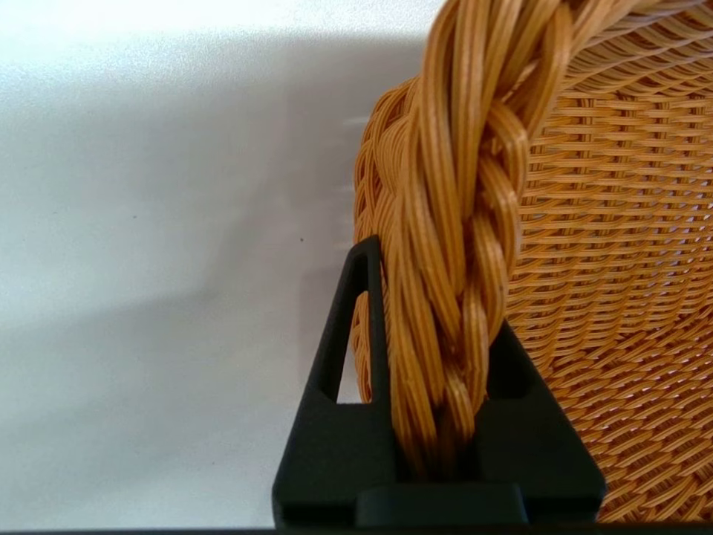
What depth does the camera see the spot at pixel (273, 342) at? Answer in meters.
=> ~0.159 m.
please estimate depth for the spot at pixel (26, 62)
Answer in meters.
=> ~0.108 m.
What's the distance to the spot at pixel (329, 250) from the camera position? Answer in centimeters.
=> ~15.9 cm.
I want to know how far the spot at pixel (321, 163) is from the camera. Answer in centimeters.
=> ~14.8 cm.
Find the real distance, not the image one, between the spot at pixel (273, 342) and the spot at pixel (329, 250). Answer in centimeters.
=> ~3.5 cm.
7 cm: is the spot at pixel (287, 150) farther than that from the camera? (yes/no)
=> Yes.
